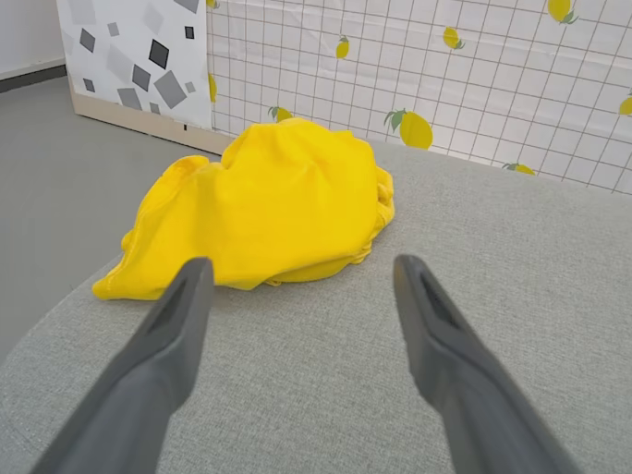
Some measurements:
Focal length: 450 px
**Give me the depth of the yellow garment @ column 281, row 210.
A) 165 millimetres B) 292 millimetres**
B

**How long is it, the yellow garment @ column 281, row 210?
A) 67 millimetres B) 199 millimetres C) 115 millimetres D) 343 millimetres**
B

